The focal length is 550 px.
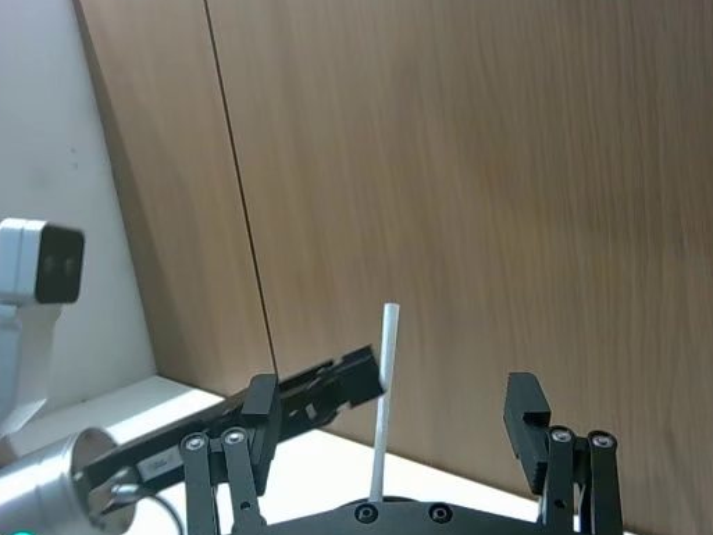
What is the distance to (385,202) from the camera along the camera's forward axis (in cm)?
44.9

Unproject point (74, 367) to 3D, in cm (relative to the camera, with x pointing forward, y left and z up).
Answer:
(81.3, 42.5, -15.1)

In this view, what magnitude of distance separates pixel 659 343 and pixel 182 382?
2.330ft

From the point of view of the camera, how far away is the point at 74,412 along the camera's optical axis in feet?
2.591

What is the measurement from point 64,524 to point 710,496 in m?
0.355

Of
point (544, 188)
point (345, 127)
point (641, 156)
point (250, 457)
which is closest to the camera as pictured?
point (250, 457)

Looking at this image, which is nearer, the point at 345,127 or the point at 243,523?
the point at 243,523

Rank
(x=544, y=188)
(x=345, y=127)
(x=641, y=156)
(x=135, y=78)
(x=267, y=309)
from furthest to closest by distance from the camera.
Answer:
(x=135, y=78), (x=267, y=309), (x=345, y=127), (x=544, y=188), (x=641, y=156)

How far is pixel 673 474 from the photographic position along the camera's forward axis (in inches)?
13.20

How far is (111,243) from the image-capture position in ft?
2.778

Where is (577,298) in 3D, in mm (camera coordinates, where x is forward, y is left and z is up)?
(350, -141, -20)

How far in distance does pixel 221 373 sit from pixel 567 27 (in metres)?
0.607

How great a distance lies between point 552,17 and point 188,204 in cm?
50.4

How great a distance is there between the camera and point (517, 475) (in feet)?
1.386

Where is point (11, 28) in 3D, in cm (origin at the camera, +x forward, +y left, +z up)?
(73.8, 46.8, 32.5)

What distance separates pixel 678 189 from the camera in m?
0.293

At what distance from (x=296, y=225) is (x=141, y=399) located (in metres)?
0.428

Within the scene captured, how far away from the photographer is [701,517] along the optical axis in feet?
1.084

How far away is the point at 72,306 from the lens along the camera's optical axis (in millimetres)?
809

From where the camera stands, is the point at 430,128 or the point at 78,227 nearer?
the point at 430,128

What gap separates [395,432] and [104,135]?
24.95 inches

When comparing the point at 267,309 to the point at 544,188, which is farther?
the point at 267,309

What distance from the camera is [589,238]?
335 mm
